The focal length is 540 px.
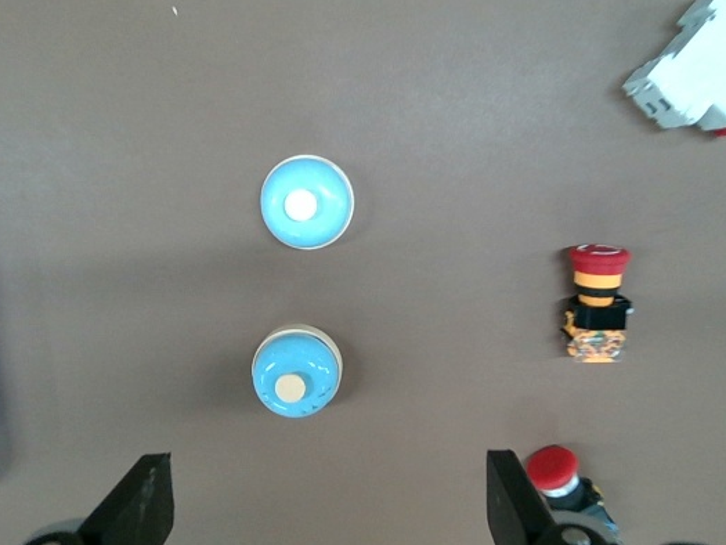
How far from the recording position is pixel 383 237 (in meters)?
0.38

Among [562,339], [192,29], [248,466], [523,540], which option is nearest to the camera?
[523,540]

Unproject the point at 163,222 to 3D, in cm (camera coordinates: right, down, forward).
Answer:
(-14.1, -3.6, 37.8)

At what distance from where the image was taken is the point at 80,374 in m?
0.40

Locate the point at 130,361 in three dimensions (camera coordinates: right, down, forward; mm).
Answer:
(-172, 66, 397)

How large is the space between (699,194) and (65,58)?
0.44 metres

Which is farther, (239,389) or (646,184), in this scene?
(239,389)

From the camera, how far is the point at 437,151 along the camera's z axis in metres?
0.36

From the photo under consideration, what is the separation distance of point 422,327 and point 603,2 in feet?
0.81

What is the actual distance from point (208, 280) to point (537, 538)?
0.32 metres

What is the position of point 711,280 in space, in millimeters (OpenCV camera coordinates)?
(246, 5, 375)

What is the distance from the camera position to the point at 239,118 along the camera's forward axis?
0.36 meters

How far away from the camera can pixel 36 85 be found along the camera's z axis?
1.193 feet

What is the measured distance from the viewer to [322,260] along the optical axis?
0.38 m

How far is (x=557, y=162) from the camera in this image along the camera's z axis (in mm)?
364

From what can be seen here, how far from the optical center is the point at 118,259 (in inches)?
15.09

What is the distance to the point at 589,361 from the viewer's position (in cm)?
36.3

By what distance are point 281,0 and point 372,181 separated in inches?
5.25

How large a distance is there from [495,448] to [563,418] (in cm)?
5.5

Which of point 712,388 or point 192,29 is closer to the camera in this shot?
point 192,29

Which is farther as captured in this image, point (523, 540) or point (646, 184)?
point (646, 184)

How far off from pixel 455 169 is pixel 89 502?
378mm

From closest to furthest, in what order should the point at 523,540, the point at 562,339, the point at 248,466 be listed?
1. the point at 523,540
2. the point at 562,339
3. the point at 248,466
